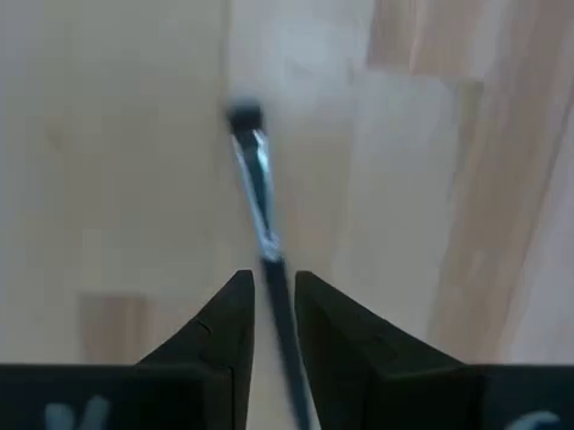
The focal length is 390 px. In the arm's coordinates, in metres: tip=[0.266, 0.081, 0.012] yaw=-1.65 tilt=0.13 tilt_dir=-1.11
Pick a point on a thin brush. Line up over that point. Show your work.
Thin brush: at (260, 215)
Where the gripper would land: (259, 248)
Offset right in the picture ≈ 0.000 m
Offset up in the picture ≈ 0.012 m
Picture right, in the arm's axes = (cos(yaw), sin(yaw)) = (cos(-1.65), sin(-1.65)) = (-0.079, -0.997)
Picture up, in the arm's axes = (-sin(yaw), cos(yaw)) = (0.997, -0.079)
Move = offset right × picture right + offset up × picture up = 0.000 × (-0.079, -0.997) + 0.012 × (0.997, -0.079) = (0.012, -0.001) m
Goal = tip + move = (0.266, 0.081) + (0.012, -0.001) = (0.278, 0.080) m
Length of the move = √(0.012² + (-0.001)²) = 0.012 m
Lined up to begin with (within 0.02 m)? 0.012 < 0.02, so yes
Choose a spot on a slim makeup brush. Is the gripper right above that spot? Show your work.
Slim makeup brush: at (266, 240)
Where the gripper would land: (259, 248)
Offset right in the picture ≈ 0.003 m
Offset up in the picture ≈ 0.003 m
Picture right, in the arm's axes = (cos(yaw), sin(yaw)) = (cos(-1.65), sin(-1.65)) = (-0.079, -0.997)
Picture up, in the arm's axes = (-sin(yaw), cos(yaw)) = (0.997, -0.079)
Move = offset right × picture right + offset up × picture up = 0.003 × (-0.079, -0.997) + 0.003 × (0.997, -0.079) = (0.003, -0.003) m
Goal = tip + move = (0.266, 0.081) + (0.003, -0.003) = (0.269, 0.078) m
Length of the move = √(0.003² + (-0.003)²) = 0.004 m
Lined up (within 0.02 m)? 0.004 < 0.02, so yes
